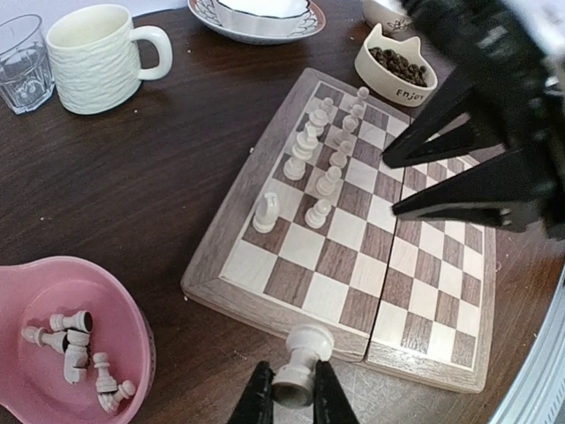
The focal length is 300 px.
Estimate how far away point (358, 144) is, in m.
0.290
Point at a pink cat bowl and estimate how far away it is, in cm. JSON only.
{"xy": [59, 284], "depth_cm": 17.5}
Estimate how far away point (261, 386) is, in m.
0.073
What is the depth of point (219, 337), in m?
0.206
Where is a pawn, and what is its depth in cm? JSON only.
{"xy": [316, 215], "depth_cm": 23.1}
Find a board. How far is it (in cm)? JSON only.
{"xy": [362, 273], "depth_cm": 23.0}
